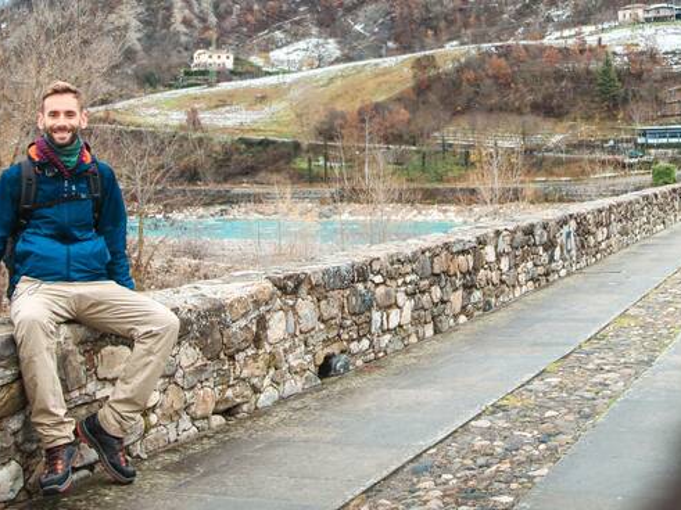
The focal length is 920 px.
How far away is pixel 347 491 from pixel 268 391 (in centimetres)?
186

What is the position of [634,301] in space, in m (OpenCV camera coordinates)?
(3.23, 0.51, 10.21)

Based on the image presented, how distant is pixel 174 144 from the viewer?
1257 inches

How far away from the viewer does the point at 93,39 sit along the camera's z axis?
82.4ft

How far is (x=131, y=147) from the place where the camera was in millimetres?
26465

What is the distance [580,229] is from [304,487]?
9.85 m

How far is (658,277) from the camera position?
1217 cm

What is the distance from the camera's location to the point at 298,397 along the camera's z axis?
6.42 meters

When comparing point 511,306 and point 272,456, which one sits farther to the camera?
point 511,306

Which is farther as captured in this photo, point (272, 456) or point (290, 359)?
point (290, 359)

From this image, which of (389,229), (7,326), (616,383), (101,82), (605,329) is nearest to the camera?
(7,326)

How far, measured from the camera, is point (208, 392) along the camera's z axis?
555cm

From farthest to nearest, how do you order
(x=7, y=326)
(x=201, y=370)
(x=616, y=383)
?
1. (x=616, y=383)
2. (x=201, y=370)
3. (x=7, y=326)

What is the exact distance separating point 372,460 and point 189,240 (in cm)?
3297

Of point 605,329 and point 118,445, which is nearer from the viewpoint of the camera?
point 118,445

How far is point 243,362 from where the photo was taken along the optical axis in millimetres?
5901

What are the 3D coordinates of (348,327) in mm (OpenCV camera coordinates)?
(65, 572, 7232)

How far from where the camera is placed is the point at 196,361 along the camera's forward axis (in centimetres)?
543

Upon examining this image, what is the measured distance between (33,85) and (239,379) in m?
17.1

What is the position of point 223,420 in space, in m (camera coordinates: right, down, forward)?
(-0.73, 1.04, 5.73)

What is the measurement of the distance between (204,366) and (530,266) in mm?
6640

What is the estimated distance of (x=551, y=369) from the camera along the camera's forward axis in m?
6.97

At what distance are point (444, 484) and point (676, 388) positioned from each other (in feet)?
4.37
